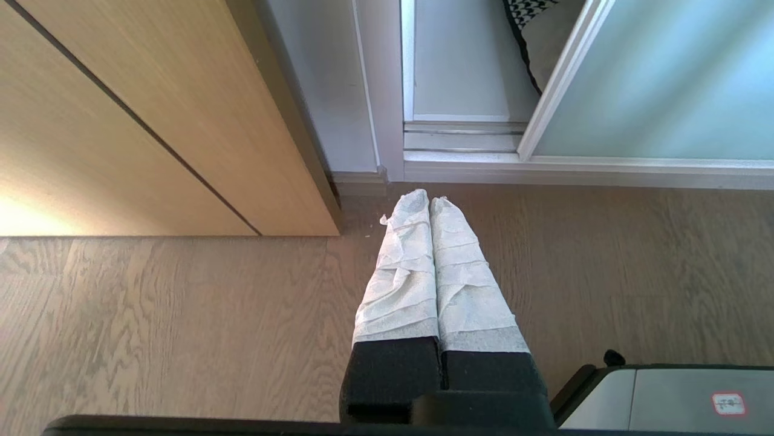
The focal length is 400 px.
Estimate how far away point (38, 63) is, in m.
0.348
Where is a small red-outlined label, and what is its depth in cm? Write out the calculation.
Location: (728, 402)
Endpoints: (713, 404), (744, 404)
Apparent size = 744 − 713 = 31 px
Actual size ≈ 3.3 cm
Depth = focal length × actual size ÷ apparent size = 400 × 3.3 ÷ 31 = 42.6 cm
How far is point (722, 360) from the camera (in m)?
0.682
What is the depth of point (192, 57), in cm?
33.8
